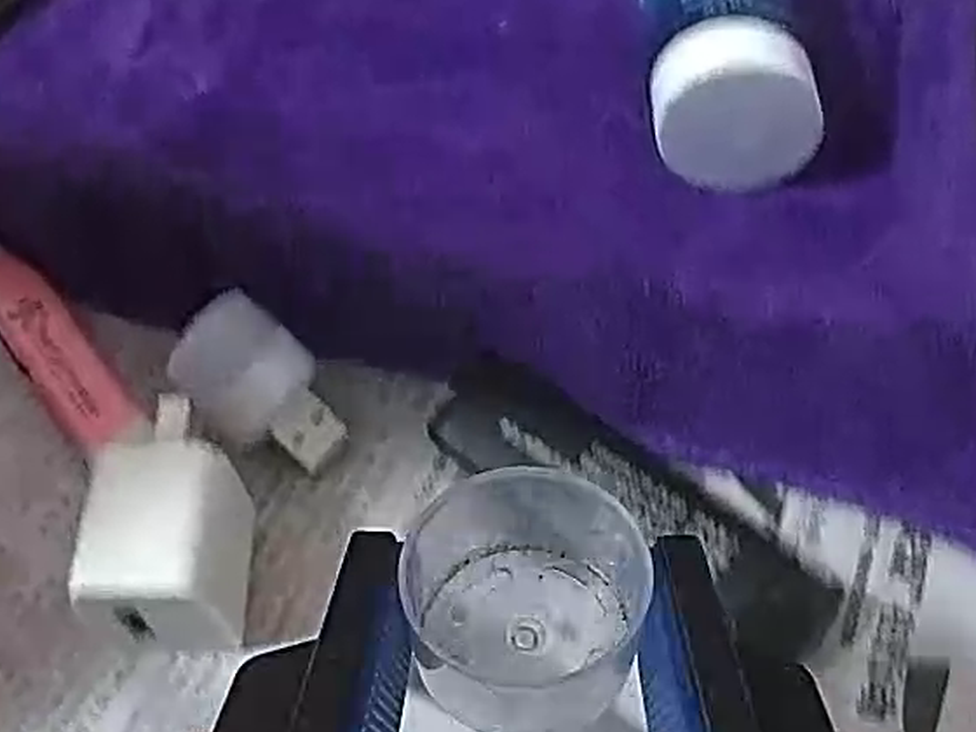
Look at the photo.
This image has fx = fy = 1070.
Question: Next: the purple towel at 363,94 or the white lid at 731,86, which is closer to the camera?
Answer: The white lid

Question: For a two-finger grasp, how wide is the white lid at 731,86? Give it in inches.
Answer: About 1.4in

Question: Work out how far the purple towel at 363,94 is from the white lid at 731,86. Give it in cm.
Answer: About 9.8cm

